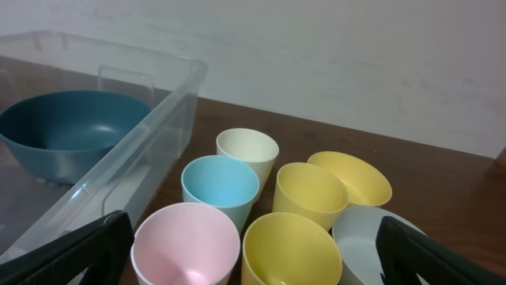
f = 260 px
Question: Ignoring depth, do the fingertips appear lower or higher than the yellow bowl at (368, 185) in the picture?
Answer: lower

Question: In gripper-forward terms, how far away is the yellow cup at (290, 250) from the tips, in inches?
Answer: 4.1 in

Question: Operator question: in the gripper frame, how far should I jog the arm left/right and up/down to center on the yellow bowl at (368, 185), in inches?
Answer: right 7.0 in; down 6.0 in

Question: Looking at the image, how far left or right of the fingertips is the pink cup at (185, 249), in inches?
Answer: left 2.4 in

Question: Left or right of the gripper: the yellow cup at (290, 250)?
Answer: right

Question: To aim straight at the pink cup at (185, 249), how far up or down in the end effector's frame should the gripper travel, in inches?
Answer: down 4.7 in

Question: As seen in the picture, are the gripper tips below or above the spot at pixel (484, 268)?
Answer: above

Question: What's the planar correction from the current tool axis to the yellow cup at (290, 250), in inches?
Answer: right 1.4 in; down 4.7 in

